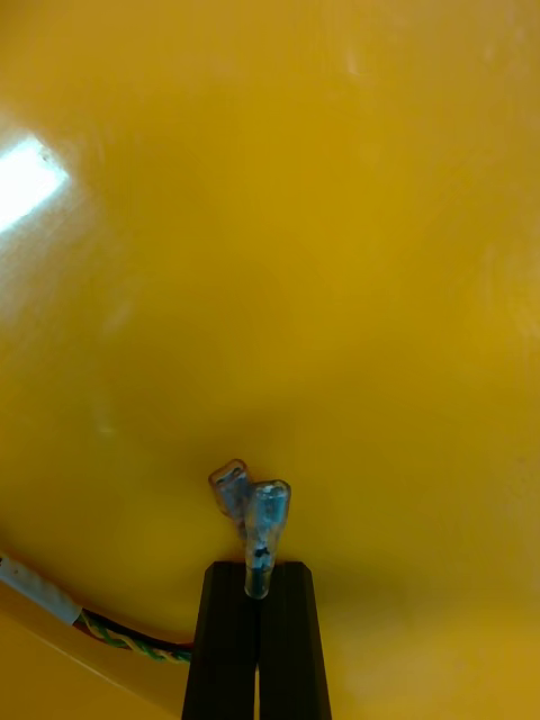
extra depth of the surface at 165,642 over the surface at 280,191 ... 58 millimetres
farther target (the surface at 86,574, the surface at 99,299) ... The surface at 86,574
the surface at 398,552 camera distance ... 98 millimetres
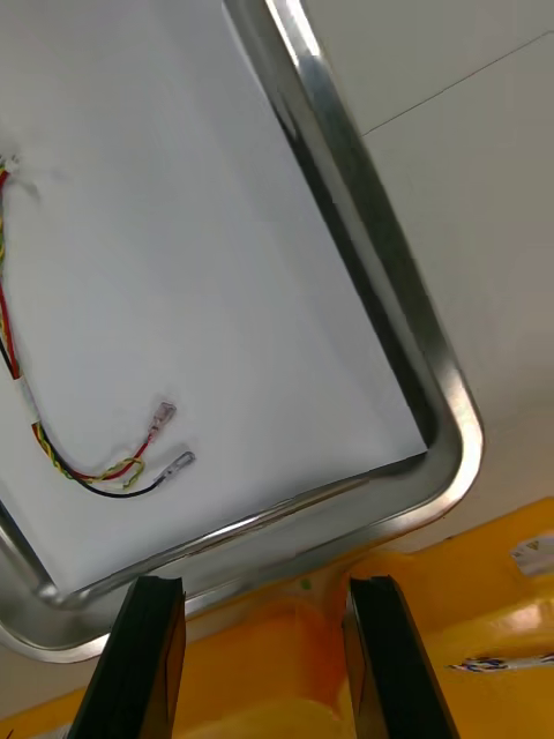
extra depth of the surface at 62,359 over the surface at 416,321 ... 40 millimetres
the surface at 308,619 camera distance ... 242 millimetres
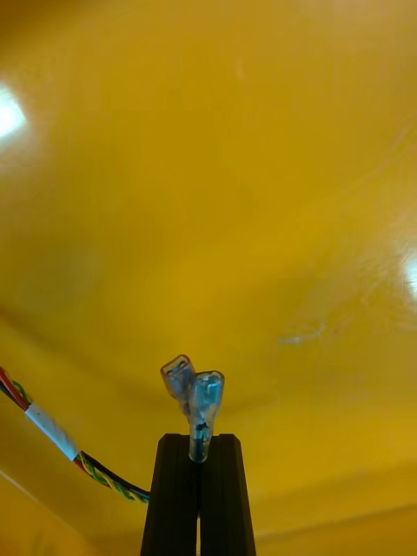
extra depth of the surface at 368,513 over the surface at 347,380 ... 47 millimetres
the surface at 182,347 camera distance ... 131 millimetres
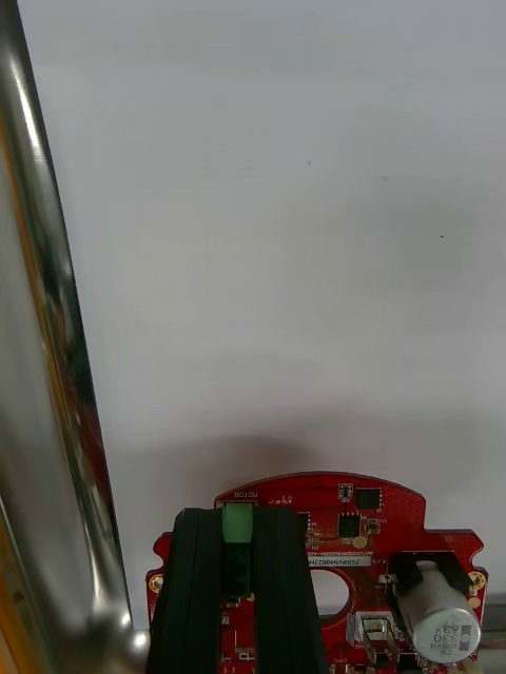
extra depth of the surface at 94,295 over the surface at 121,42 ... 22 millimetres
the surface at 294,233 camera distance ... 105 millimetres
